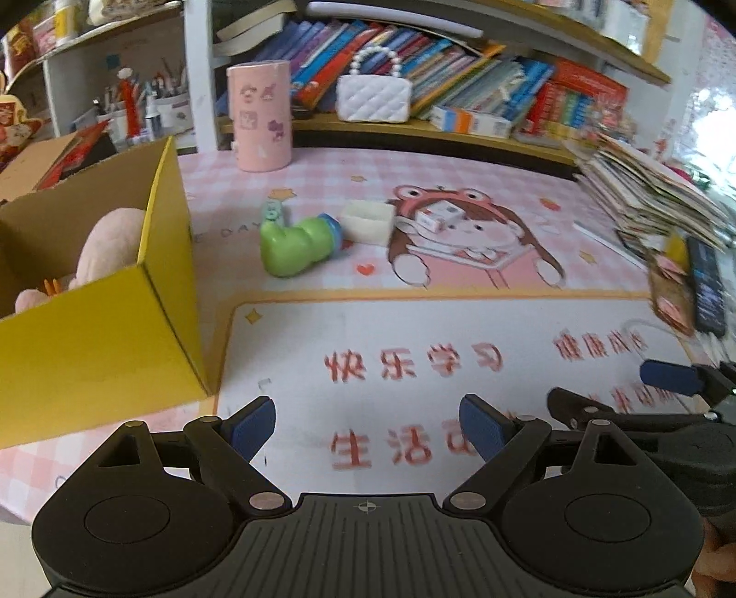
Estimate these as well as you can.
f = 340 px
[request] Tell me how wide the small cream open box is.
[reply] 55mm
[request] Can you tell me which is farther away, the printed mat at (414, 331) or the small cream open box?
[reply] The small cream open box
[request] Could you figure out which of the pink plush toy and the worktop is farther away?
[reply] The worktop
